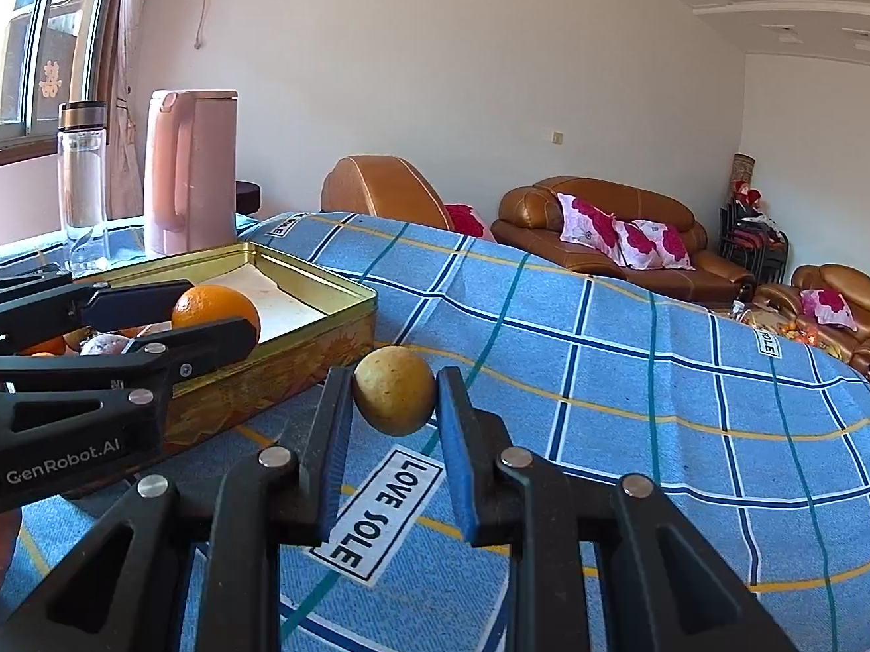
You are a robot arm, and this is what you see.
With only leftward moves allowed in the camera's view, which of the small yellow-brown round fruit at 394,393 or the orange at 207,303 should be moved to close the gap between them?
the small yellow-brown round fruit
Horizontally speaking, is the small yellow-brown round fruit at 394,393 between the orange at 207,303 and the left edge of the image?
no
